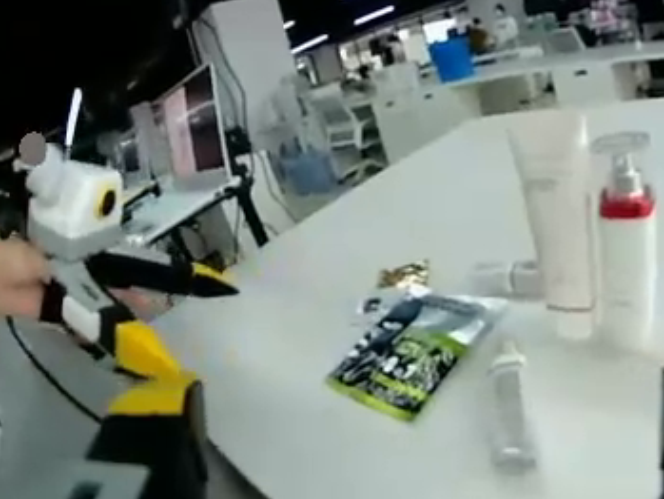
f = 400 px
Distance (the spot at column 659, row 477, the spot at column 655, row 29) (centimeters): 383
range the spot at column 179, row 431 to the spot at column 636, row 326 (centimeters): 29
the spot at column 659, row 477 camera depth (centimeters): 15
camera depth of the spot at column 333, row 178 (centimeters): 391
